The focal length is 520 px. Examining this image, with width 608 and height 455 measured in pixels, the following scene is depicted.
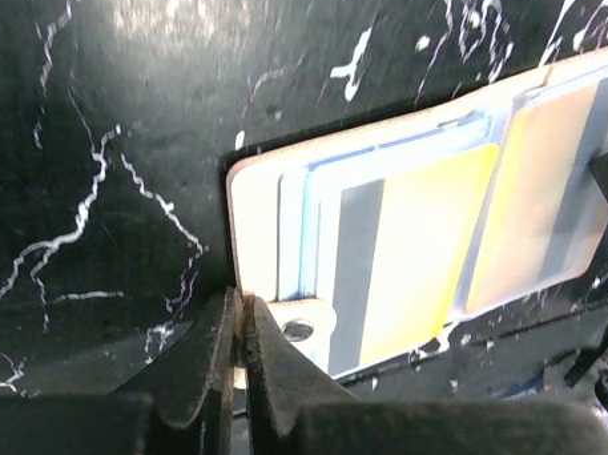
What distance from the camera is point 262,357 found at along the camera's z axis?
9.5 centimetres

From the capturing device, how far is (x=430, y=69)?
0.444 ft

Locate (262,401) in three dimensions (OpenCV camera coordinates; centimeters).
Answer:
(-0.6, 2.6, 7.6)

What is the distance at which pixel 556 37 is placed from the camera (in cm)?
15.3

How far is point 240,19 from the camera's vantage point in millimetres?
101

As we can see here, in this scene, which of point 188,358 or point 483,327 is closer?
point 188,358

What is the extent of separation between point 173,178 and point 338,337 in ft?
0.287

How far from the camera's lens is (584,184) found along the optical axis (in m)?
0.196

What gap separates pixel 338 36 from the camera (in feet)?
0.379

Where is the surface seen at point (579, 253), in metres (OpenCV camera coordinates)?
(0.112, 0.011, 0.226)

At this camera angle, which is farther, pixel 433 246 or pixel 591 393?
pixel 591 393

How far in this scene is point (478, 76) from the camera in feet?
0.479

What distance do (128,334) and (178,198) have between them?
0.146ft

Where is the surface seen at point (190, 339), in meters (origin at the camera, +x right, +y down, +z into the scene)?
(-0.023, 0.023, 0.104)

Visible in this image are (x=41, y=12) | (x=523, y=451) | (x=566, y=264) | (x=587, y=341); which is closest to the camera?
(x=523, y=451)

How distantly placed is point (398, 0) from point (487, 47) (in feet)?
0.115

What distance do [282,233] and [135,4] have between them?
6.7 centimetres

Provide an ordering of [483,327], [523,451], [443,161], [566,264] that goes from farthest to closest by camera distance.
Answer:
1. [483,327]
2. [566,264]
3. [443,161]
4. [523,451]

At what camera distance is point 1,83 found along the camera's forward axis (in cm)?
8.5

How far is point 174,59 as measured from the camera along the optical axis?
99 mm

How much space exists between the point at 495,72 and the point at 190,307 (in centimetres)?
10.6

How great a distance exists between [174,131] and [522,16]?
95 millimetres

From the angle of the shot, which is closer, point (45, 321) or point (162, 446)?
point (162, 446)
